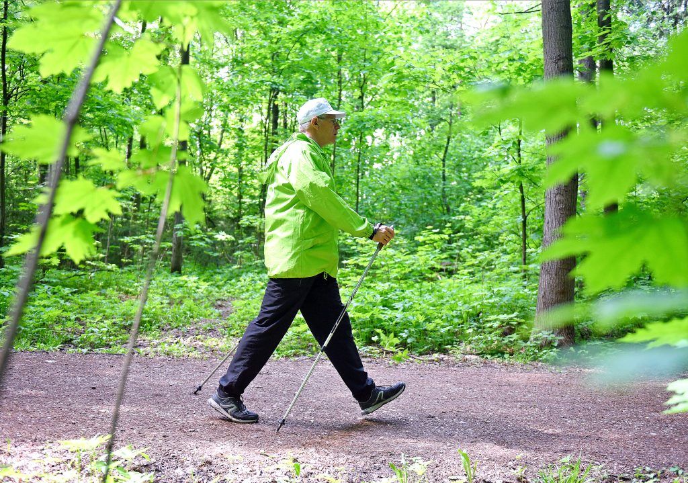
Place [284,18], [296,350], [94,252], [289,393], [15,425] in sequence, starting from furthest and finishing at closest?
[284,18], [296,350], [289,393], [15,425], [94,252]

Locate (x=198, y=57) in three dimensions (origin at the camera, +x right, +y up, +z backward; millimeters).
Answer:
(-4154, 5257, -14695)

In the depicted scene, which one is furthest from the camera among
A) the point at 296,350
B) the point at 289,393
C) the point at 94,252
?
the point at 296,350

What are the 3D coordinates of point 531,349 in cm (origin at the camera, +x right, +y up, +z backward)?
(223, -129, -611)

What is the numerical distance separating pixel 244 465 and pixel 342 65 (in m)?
12.9

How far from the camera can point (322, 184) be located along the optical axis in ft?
10.7

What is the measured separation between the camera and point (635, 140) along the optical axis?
0.52 metres

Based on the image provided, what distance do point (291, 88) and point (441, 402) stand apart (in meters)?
11.3

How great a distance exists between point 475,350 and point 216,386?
323 cm

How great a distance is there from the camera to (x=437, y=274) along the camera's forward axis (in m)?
9.49

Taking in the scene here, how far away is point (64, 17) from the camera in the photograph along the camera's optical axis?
34.2 inches

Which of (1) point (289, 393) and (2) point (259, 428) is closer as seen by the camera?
(2) point (259, 428)

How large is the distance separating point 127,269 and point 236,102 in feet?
17.9

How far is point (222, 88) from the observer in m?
13.5

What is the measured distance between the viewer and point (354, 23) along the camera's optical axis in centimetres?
1343

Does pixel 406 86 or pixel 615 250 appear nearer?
pixel 615 250

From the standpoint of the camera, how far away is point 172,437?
302 centimetres

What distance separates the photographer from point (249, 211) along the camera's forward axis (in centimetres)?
1858

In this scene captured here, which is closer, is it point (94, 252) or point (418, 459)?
point (94, 252)

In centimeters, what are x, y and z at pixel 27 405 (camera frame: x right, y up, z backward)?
(-221, -115, -360)

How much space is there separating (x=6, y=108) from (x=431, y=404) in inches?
347

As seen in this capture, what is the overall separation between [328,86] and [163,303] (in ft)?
27.1

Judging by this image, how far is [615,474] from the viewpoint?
8.85 ft
